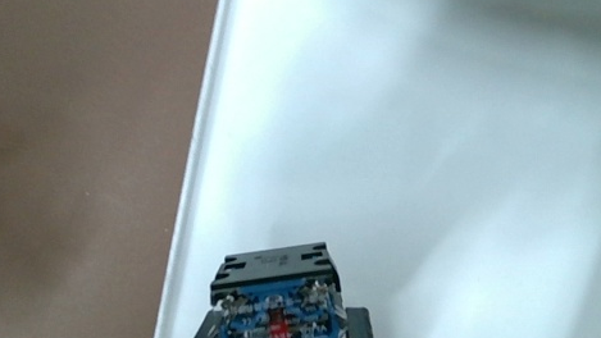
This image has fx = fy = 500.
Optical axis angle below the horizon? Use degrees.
Roughly 79°
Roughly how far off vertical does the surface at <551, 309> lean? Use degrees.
Roughly 68°
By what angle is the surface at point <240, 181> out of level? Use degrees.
Roughly 8°
